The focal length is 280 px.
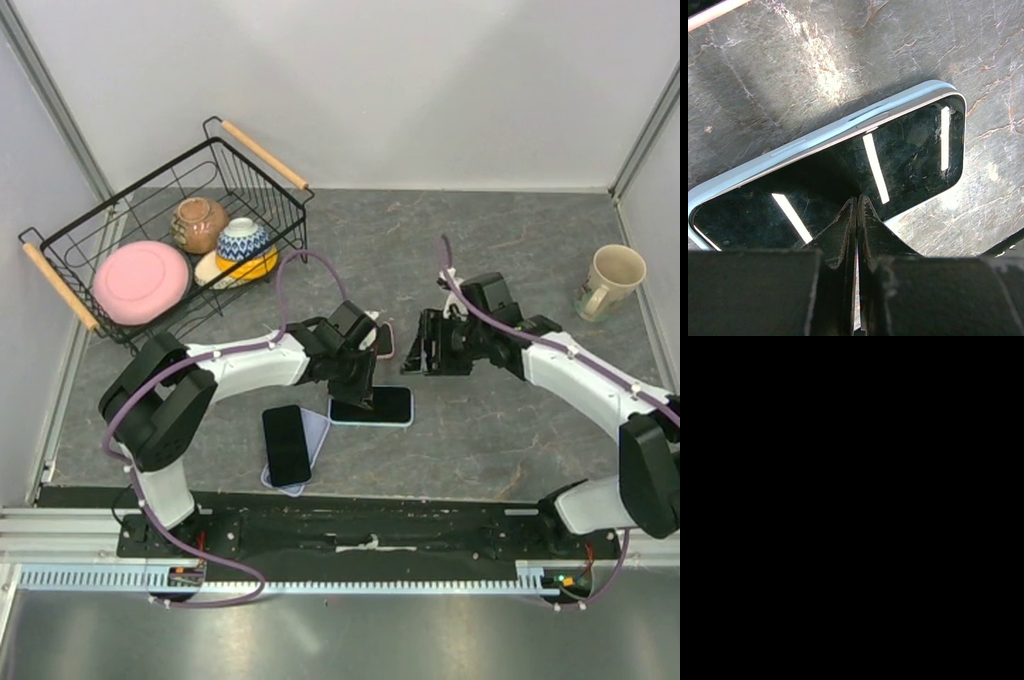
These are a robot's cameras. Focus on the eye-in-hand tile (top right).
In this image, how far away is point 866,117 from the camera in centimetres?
13.4

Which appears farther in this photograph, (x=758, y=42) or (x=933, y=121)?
(x=933, y=121)

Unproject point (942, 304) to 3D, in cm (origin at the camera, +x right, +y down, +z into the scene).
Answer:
(1.0, 1.6, 3.1)

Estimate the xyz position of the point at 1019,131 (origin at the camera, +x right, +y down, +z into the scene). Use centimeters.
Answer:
(12.1, -2.7, 20.1)

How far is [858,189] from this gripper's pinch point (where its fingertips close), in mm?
7

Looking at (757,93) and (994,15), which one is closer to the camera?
(757,93)

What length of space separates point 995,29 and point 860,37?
0.268ft

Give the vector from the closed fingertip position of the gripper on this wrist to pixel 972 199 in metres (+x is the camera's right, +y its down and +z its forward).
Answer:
(0.093, 0.006, 0.069)

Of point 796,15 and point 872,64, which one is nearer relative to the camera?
point 796,15

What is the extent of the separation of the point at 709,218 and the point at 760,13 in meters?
0.09

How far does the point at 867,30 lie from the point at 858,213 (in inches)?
3.22

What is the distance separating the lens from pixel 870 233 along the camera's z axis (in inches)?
3.76

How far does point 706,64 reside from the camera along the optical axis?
0.346ft

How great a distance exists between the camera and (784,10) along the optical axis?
0.351 ft

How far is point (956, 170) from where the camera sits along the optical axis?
0.17 m

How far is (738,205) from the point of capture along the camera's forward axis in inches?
4.91

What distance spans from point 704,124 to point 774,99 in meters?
0.03

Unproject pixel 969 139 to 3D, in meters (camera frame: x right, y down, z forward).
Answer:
(0.076, -0.019, 0.183)

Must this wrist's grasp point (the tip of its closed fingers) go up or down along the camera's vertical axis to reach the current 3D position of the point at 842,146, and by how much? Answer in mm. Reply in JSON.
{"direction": "up", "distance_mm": 30}

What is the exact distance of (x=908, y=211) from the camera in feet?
0.58

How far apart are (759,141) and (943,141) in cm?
9.7

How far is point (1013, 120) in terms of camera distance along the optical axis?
192mm

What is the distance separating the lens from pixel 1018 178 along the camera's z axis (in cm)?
23.1

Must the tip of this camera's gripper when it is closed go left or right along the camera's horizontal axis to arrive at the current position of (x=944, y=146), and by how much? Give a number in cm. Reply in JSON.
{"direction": "right", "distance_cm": 5.0}

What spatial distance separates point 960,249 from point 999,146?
0.345 ft
